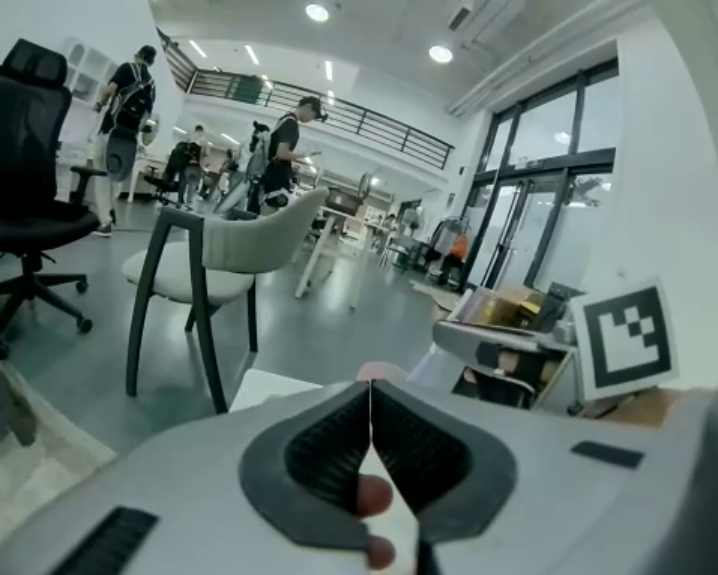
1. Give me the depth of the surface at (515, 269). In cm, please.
Approx. 304.7 centimetres.
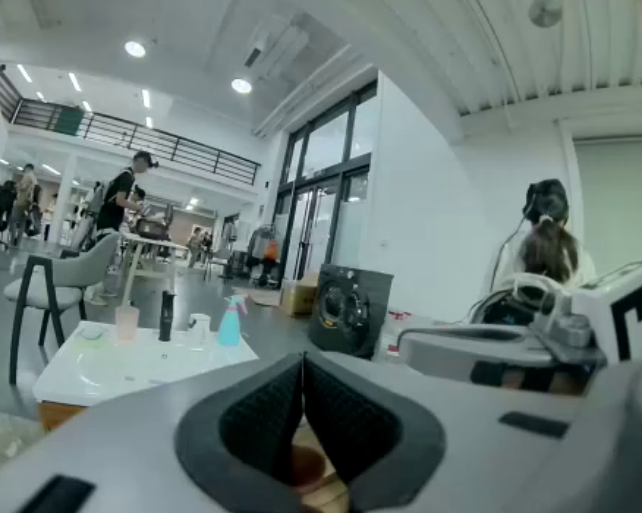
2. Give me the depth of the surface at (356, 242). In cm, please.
Approx. 351.6 centimetres.
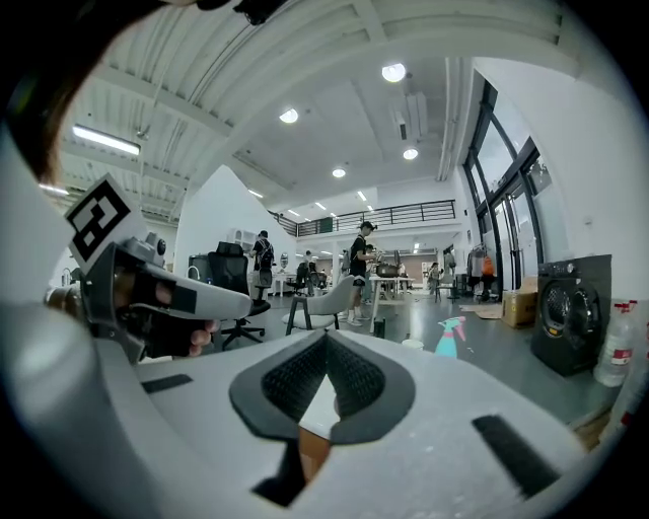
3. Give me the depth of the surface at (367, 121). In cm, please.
Approx. 390.7 centimetres.
